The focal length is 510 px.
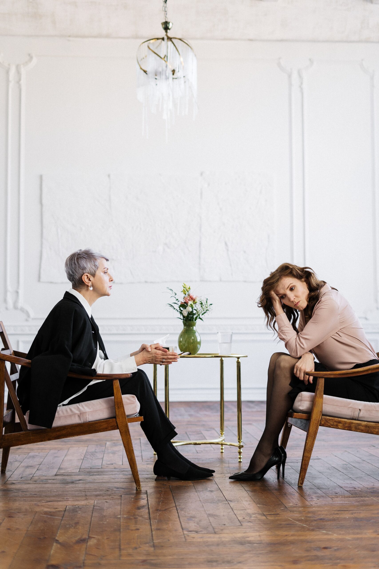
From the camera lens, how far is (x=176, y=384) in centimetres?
576

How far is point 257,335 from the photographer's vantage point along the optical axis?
5.86 metres

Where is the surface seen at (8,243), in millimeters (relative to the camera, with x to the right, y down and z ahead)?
(-2016, -454, 5723)

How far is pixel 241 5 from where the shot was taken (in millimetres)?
5758

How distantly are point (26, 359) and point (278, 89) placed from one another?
15.8ft

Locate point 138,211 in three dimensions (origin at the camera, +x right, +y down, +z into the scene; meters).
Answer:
(-0.58, -0.83, 5.84)

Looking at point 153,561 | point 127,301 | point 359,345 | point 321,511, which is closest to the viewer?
point 153,561

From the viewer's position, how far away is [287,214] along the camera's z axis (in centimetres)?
601

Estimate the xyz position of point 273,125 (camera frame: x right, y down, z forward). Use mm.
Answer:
(989, -1872, 6047)

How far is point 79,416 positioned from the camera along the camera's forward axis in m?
2.56

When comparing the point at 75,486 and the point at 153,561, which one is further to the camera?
the point at 75,486

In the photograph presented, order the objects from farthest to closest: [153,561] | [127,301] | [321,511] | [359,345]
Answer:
[127,301] > [359,345] > [321,511] > [153,561]

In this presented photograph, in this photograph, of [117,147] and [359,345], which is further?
[117,147]

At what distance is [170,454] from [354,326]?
1.21 m

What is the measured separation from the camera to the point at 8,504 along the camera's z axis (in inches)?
91.6

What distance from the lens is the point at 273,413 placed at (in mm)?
2682

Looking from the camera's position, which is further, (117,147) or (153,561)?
(117,147)

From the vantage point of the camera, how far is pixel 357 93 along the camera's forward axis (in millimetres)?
6105

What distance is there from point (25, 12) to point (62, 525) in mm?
5537

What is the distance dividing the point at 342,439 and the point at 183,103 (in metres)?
4.10

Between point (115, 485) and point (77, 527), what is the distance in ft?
1.88

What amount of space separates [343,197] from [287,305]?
3.51 meters

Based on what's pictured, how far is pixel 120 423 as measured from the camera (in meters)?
2.54
